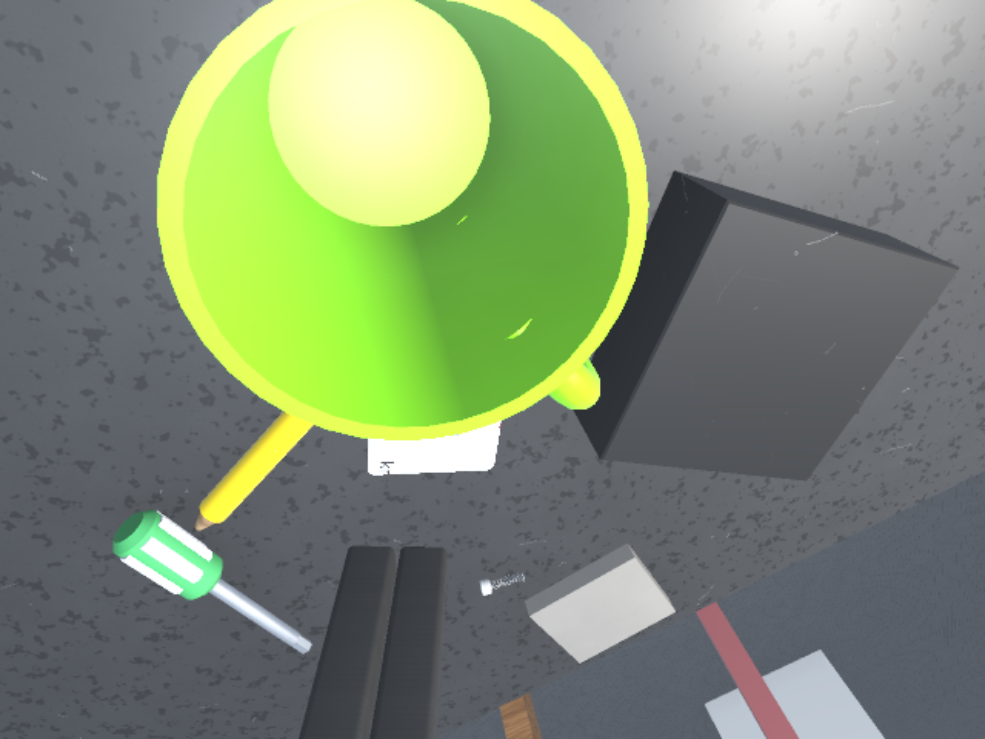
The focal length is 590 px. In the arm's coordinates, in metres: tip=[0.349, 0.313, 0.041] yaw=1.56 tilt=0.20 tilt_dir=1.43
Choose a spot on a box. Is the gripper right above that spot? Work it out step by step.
Box: at (751, 333)
Spot straight below the gripper: (376, 325)
Offset right in the picture ≈ 0.126 m
Offset up in the picture ≈ 0.005 m
Picture right, in the arm's axes = (cos(yaw), sin(yaw)) = (cos(1.56), sin(1.56)) = (0.011, 1.000)
Picture up, in the arm's axes = (-sin(yaw), cos(yaw)) = (-1.000, 0.011)
Move = offset right · picture right + offset up · picture up = 0.126 · (0.011, 1.000) + 0.005 · (-1.000, 0.011) = (-0.004, 0.126) m
New position = tip + move = (0.349, 0.313) + (-0.004, 0.126) = (0.345, 0.439) m
Length of the move = √((-0.004)² + 0.126²) = 0.126 m
Lined up (within 0.02 m)? 0.126 ≥ 0.02, so no
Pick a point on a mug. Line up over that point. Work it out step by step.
Mug: at (404, 211)
Spot straight below the gripper: (376, 325)
Offset right in the picture ≈ 0.012 m
Offset up in the picture ≈ 0.041 m
Picture right, in the arm's axes = (cos(yaw), sin(yaw)) = (cos(1.56), sin(1.56)) = (0.011, 1.000)
Picture up, in the arm's axes = (-sin(yaw), cos(yaw)) = (-1.000, 0.011)
Move = offset right · picture right + offset up · picture up = 0.012 · (0.011, 1.000) + 0.041 · (-1.000, 0.011) = (-0.041, 0.012) m
New position = tip + move = (0.349, 0.313) + (-0.041, 0.012) = (0.308, 0.325) m
Length of the move = √((-0.041)² + 0.012²) = 0.043 m
Lined up before the move (within 0.02 m)? 0.043 ≥ 0.02, so no
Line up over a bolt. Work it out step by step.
Bolt: at (499, 582)
Spot straight below the gripper: (376, 325)
Offset right in the picture ≈ 0.050 m
Offset up in the picture ≈ -0.147 m
Picture right, in the arm's axes = (cos(yaw), sin(yaw)) = (cos(1.56), sin(1.56)) = (0.011, 1.000)
Picture up, in the arm's axes = (-sin(yaw), cos(yaw)) = (-1.000, 0.011)
Move = offset right · picture right + offset up · picture up = 0.050 · (0.011, 1.000) + (-0.147) · (-1.000, 0.011) = (0.148, 0.048) m
New position = tip + move = (0.349, 0.313) + (0.148, 0.048) = (0.497, 0.361) m
Length of the move = √(0.148² + 0.048²) = 0.156 m
Lined up before the move (within 0.02 m)? 0.156 ≥ 0.02, so no
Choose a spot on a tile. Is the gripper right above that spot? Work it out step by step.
Tile: at (601, 604)
Spot straight below the gripper: (376, 325)
Offset right in the picture ≈ 0.105 m
Offset up in the picture ≈ -0.173 m
Picture right, in the arm's axes = (cos(yaw), sin(yaw)) = (cos(1.56), sin(1.56)) = (0.011, 1.000)
Picture up, in the arm's axes = (-sin(yaw), cos(yaw)) = (-1.000, 0.011)
Move = offset right · picture right + offset up · picture up = 0.105 · (0.011, 1.000) + (-0.173) · (-1.000, 0.011) = (0.174, 0.103) m
New position = tip + move = (0.349, 0.313) + (0.174, 0.103) = (0.523, 0.416) m
Length of the move = √(0.174² + 0.103²) = 0.202 m
Lined up (within 0.02 m)? 0.202 ≥ 0.02, so no
